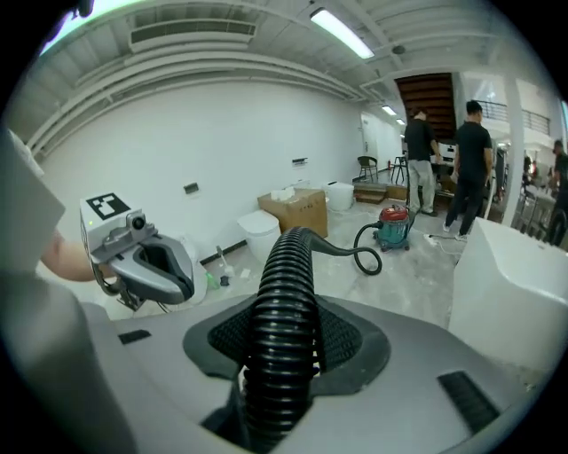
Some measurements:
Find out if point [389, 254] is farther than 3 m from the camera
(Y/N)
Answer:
N
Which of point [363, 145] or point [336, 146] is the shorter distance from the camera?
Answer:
point [336, 146]
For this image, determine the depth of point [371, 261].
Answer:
1.2 m
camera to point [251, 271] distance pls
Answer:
1.5 m
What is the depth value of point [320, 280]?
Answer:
1.2 m
